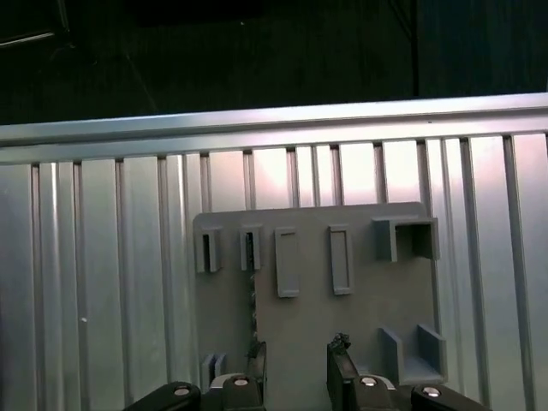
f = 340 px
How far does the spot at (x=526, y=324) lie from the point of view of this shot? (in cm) Roughly 30.1 centimeters
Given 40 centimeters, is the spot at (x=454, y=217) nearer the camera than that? Yes
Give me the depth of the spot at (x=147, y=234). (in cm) Roughly 30.6 centimeters
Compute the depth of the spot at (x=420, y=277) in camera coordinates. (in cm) Roughly 29.7 centimeters
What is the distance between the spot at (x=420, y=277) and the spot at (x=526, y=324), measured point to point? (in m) Roughly 0.106 meters
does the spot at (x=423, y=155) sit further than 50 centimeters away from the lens No
